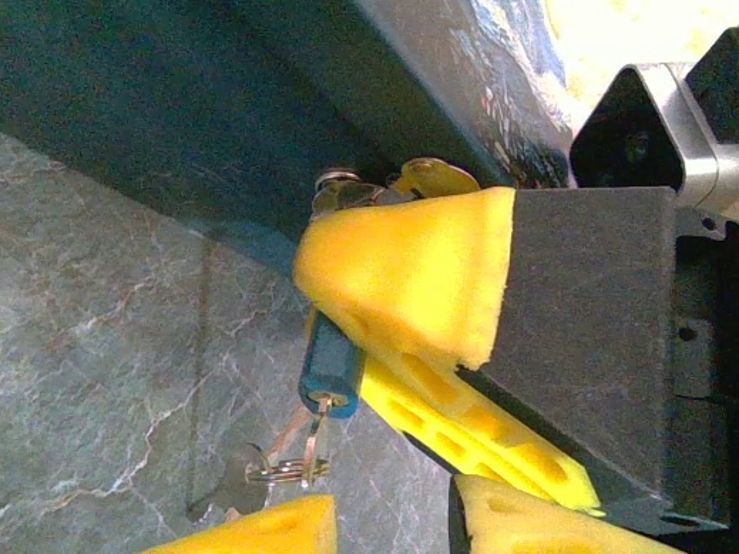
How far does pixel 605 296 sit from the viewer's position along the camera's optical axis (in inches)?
3.24

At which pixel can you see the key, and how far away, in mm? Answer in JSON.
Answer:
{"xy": [242, 484], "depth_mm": 137}

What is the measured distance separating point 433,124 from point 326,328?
4.0cm

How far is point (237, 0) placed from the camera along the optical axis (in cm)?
7.3

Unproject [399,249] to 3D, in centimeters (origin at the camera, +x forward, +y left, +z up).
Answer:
(9.1, -0.5, 0.4)

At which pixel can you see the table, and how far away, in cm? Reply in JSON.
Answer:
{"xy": [66, 326], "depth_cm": 10.9}

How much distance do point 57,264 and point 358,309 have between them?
2.50 inches

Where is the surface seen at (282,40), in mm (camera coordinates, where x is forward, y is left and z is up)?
(79, 12, 33)

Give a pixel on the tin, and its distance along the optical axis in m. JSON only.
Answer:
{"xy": [222, 84], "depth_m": 0.091}

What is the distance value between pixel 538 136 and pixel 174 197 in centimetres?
9.4

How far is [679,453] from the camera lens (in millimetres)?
88

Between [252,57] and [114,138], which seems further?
[114,138]

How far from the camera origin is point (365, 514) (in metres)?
0.176

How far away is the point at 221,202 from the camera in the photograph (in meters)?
0.128

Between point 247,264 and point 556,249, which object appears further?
point 247,264

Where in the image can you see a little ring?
[286,472]

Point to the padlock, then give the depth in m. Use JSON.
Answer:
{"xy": [331, 372], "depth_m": 0.098}

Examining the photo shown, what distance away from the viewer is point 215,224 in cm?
13.8

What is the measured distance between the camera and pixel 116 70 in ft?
0.295

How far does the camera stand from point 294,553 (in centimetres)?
6.8

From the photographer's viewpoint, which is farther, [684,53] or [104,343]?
[684,53]

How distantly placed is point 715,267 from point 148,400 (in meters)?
0.122
